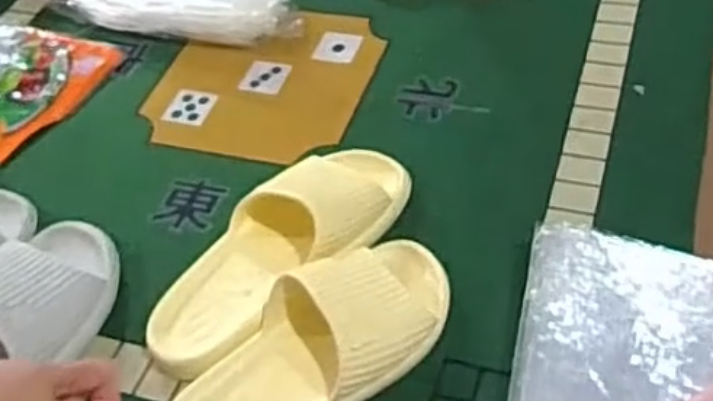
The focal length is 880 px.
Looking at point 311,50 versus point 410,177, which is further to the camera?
point 311,50

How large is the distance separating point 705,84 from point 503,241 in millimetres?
250

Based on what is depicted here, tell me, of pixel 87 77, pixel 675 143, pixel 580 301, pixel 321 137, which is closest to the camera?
pixel 580 301

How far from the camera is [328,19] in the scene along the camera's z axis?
904 millimetres

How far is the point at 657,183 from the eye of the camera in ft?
2.345

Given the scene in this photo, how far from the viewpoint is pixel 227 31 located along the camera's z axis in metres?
0.901

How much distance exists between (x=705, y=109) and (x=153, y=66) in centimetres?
54.1

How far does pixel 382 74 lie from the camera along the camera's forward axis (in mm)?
850

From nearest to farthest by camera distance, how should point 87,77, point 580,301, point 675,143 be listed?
point 580,301 < point 675,143 < point 87,77

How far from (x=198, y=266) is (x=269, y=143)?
0.162 meters

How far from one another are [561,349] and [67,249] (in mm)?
396

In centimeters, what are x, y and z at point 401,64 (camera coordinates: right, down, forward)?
(4.4, -13.3, 85.4)

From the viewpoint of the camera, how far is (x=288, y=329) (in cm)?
66.2

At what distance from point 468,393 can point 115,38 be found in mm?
559

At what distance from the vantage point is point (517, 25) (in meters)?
0.857

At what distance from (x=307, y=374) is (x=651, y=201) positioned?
0.309m

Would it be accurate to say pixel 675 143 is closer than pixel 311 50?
Yes

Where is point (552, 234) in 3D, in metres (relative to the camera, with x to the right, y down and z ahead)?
(0.148, 0.026, 0.657)

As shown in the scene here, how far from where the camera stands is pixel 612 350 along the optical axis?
0.609m

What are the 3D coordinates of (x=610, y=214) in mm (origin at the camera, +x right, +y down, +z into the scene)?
(206, 11, 703)

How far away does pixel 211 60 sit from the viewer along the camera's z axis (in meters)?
0.901

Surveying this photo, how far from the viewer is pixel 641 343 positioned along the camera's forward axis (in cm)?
61.2

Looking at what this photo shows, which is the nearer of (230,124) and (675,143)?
(675,143)
